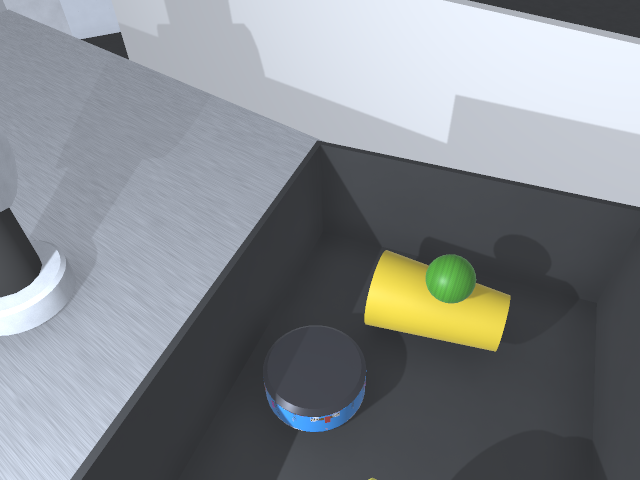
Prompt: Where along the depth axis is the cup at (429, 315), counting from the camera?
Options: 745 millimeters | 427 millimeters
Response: 427 millimeters

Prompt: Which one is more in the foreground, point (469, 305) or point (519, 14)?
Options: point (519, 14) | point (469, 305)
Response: point (469, 305)

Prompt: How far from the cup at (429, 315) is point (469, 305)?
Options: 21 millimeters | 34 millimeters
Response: 34 millimeters

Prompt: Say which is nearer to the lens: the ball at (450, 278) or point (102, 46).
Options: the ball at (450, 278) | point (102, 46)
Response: the ball at (450, 278)

